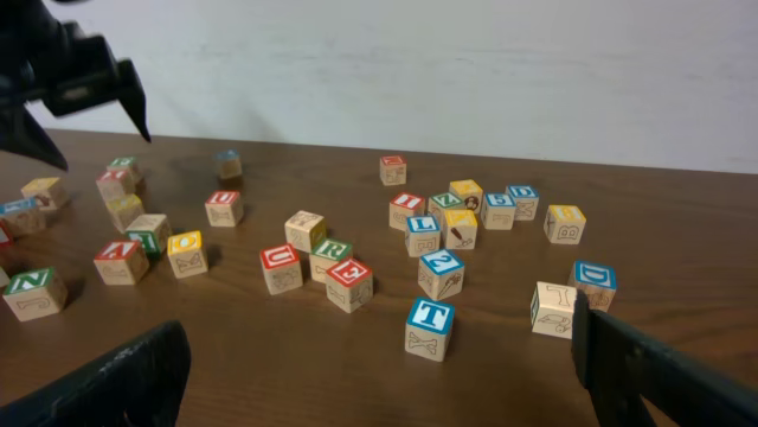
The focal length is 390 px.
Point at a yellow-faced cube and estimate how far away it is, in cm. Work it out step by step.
Pixel: (564, 218)
Edges: (564, 205), (564, 243)
Size in the image = 243 - 205 = 38 px
Real size: about 4.0 cm
Depth = focal length * real size / size in the image = 390 * 4.0 / 38 = 41.1 cm
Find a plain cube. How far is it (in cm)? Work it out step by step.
Pixel: (553, 298)
Edges: (549, 335), (555, 284)
Size in the image = sqrt((555 - 549)^2 + (335 - 284)^2) = 51 px
Real size: about 4.0 cm
Depth = focal length * real size / size in the image = 390 * 4.0 / 51 = 30.6 cm
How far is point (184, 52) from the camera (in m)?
0.609
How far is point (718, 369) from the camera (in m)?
0.279
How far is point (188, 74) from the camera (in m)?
0.626
